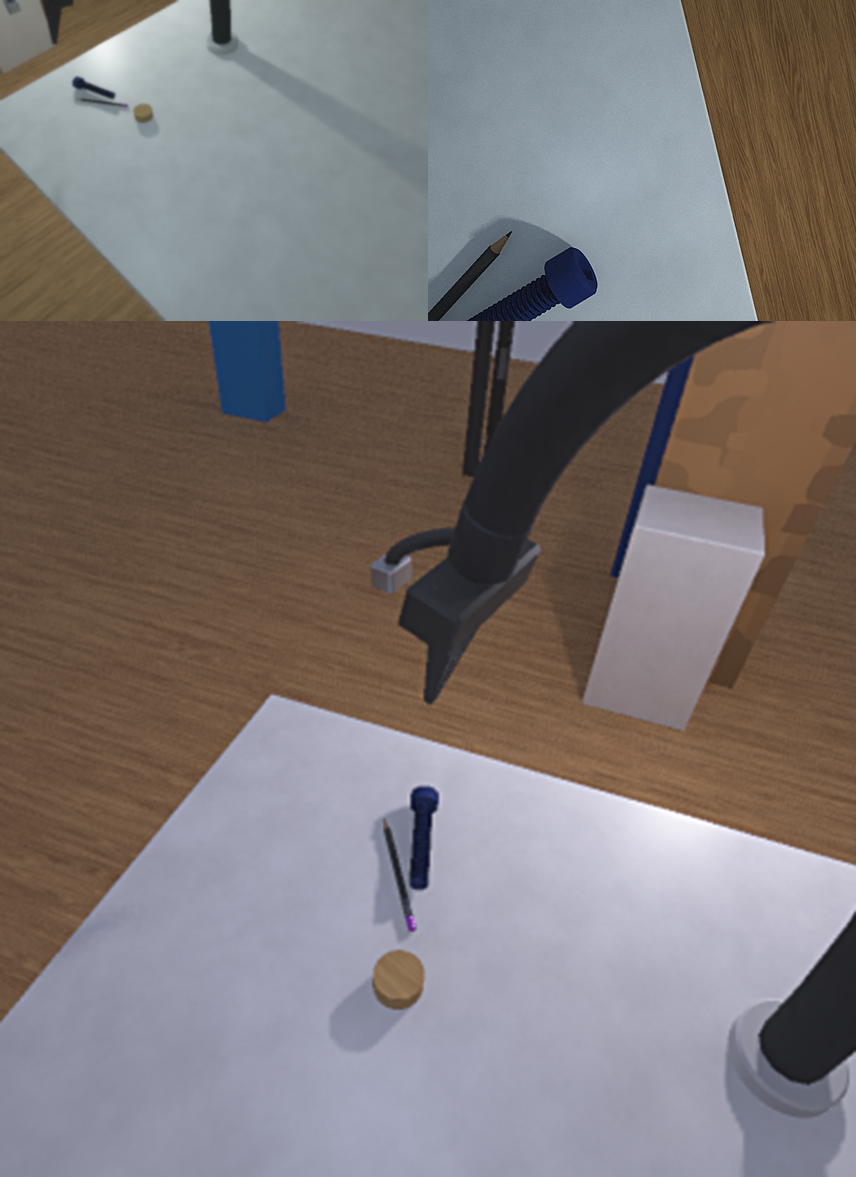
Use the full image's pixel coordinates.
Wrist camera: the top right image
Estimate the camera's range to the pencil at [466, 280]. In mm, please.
224 mm
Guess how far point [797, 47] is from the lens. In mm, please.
930 mm
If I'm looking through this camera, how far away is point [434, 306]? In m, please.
0.228 m
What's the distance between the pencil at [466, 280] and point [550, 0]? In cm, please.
18.0 cm
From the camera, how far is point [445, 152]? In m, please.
0.229 m
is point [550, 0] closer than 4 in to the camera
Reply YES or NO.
NO
